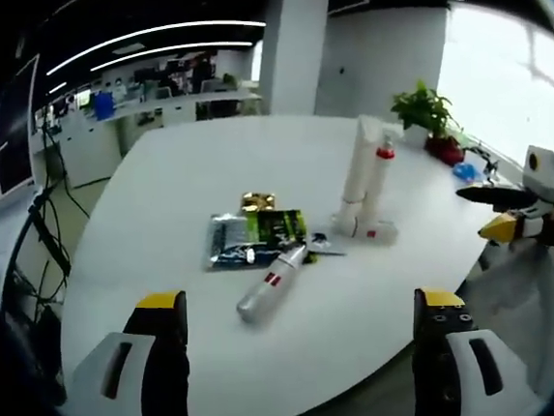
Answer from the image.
Would you say the spot at pixel (205, 363) sits under 30 centimeters away from the camera? Yes or no? Yes.
Tell me how far into the scene the spot at pixel (309, 306) sits, measured from the camera. 22.3 centimeters.
Of the spot at pixel (412, 158) and the spot at pixel (349, 238), which has the smaller depth? The spot at pixel (349, 238).
Is the spot at pixel (438, 178) out past 30 centimeters from the camera? Yes or no? Yes.
Estimate the distance between the camera and the spot at pixel (298, 36). 199.6 centimeters.
From this vantage point, how far off is the spot at pixel (173, 90)? 325.4 centimeters.
